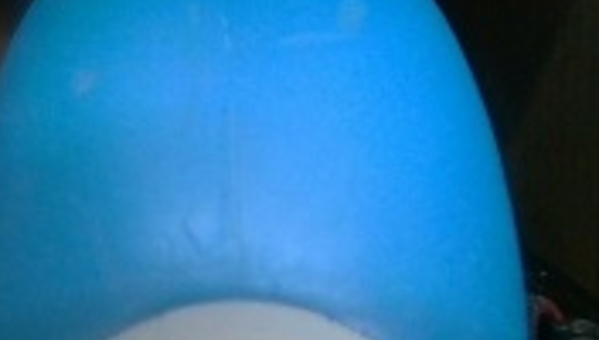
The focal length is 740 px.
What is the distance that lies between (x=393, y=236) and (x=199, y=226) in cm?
1.9

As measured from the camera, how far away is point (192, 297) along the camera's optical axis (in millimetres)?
66

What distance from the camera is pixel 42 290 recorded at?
6.7cm

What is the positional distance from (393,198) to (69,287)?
1.25 inches

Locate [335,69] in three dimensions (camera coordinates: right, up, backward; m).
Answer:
(0.003, 0.010, -0.075)

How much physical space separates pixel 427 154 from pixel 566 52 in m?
0.037

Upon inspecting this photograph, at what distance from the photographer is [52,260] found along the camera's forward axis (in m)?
0.068

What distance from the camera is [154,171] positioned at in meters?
0.068

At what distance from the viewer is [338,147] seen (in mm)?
73

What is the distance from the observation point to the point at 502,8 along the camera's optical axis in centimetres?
12.3

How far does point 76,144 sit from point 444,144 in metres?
0.036

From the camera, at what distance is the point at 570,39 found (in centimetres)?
10.3

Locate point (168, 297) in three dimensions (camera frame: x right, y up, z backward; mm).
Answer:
(-12, -12, -66)

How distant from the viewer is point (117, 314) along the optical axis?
6.6 centimetres

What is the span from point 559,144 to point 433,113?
0.075 feet

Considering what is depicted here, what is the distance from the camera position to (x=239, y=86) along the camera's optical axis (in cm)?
7.2

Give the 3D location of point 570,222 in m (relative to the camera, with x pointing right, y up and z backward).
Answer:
(0.028, -0.006, -0.088)
